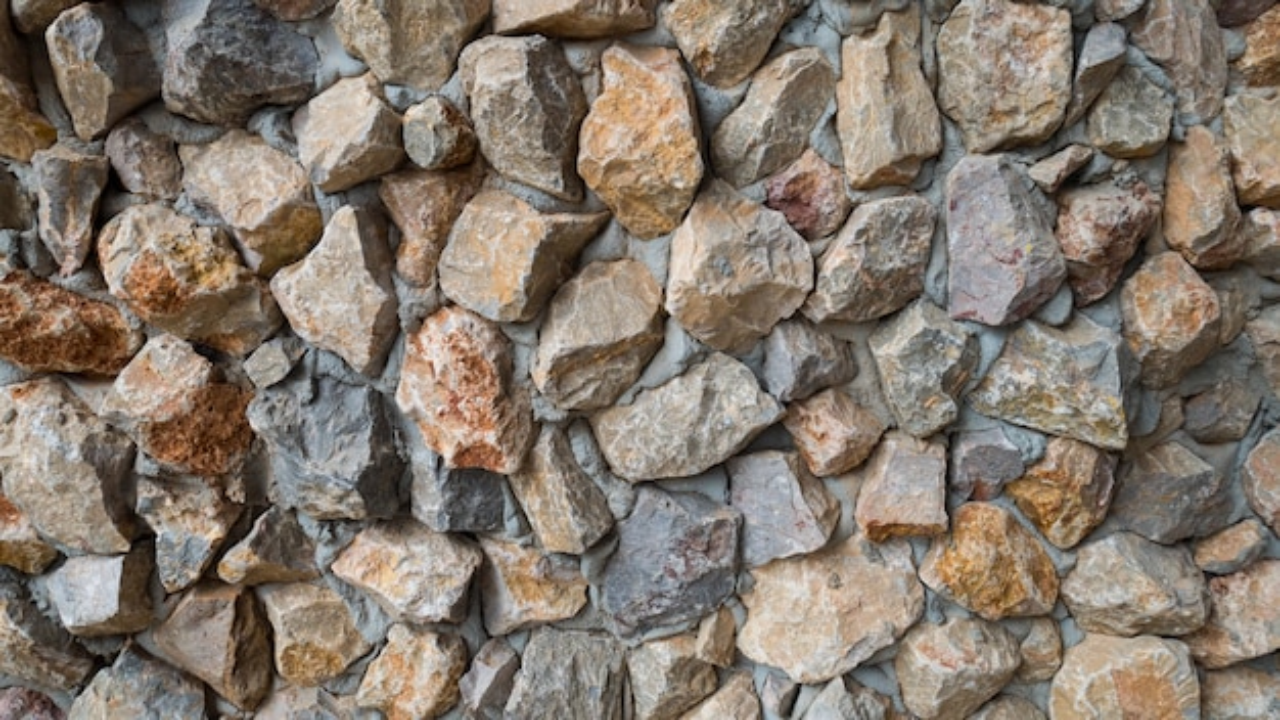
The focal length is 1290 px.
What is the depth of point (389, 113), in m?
1.338
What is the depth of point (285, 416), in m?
1.425
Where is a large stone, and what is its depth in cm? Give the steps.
Position in the image: (643, 140)
Edge pixels: (638, 48), (647, 238)
Apparent size = sqrt((647 - 638)^2 + (238 - 48)^2) = 190 px
Actual size ≈ 19.5 cm
Depth = focal length * actual size / apparent size = 1290 * 19.5 / 190 = 132.4 cm
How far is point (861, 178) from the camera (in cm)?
131.1
